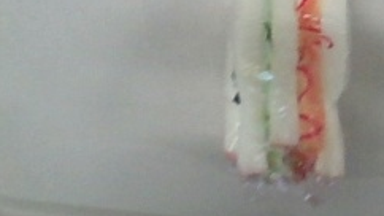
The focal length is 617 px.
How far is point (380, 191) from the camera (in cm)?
35.7
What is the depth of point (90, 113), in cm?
34.4
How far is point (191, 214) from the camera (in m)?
0.359
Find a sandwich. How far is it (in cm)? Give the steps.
Location: (289, 41)
Endpoints: (229, 41), (348, 41)
Apparent size = 348 - 229 = 119 px
Real size ≈ 5.4 cm
Distance from the camera = focal length * real size / apparent size = 617 * 5.4 / 119 = 28.0 cm
